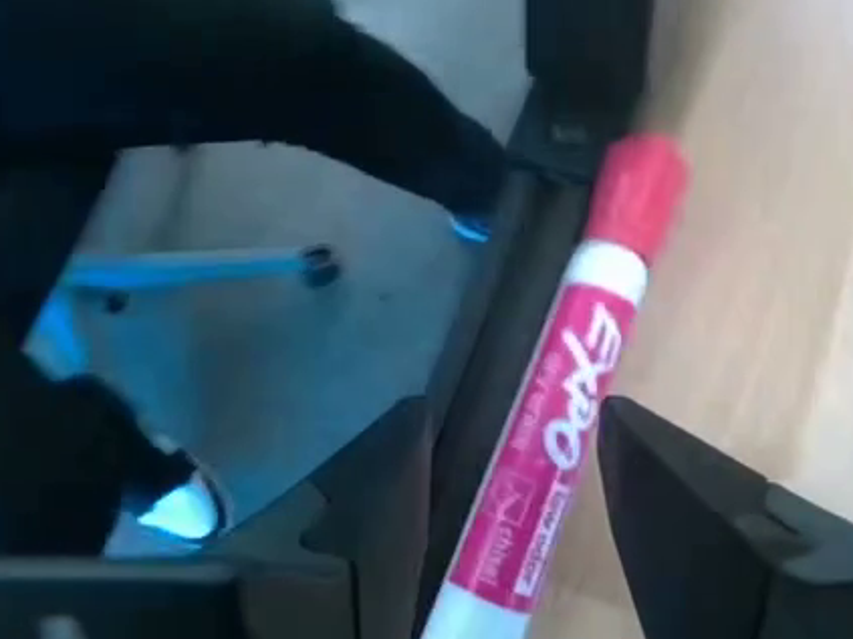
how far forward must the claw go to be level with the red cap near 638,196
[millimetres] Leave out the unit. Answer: 42
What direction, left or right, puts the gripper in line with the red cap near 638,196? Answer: right
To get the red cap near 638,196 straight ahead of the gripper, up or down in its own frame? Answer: up
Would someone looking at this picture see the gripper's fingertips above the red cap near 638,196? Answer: no
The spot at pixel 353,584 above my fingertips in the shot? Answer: no
